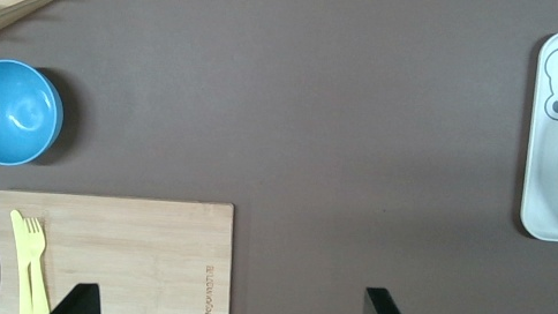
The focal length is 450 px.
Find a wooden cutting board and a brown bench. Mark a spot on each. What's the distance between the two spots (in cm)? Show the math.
Wooden cutting board: at (136, 277), depth ≈ 60.8 cm
Brown bench: at (303, 35), depth ≈ 58.6 cm
Offset in the image plane ≈ 39.5 cm
Depth offset = 60.8 - 58.6 = 2.2 cm
Total distance = sqrt(offset in the image plane^2 + depth offset^2) = sqrt(39.5^2 + 2.2^2) = 39.6 cm
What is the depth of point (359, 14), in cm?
57.9
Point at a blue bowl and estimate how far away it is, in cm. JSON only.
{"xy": [8, 112], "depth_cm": 60.6}
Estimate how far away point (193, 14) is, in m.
0.595
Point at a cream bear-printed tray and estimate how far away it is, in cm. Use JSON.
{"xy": [548, 150], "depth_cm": 56.7}
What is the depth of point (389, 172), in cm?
58.8
